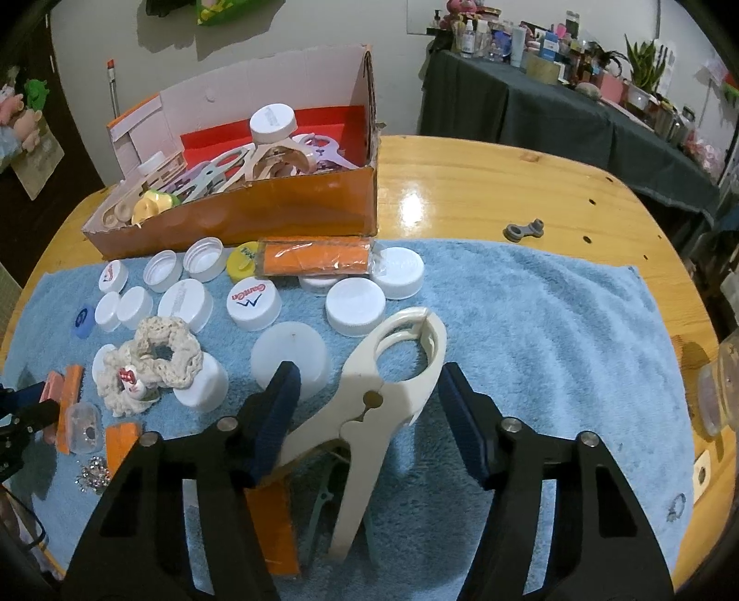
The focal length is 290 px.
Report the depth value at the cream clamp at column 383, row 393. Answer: Depth: 105 mm.
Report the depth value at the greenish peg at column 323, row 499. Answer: Depth: 92 mm.
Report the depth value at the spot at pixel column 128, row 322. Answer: Depth: 145 mm.
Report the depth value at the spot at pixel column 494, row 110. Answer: Depth: 442 mm.
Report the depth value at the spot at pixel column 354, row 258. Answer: Depth: 149 mm.
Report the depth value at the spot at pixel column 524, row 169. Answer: Depth: 261 mm.
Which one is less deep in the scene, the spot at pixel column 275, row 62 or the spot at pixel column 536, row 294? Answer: It's the spot at pixel column 536, row 294.
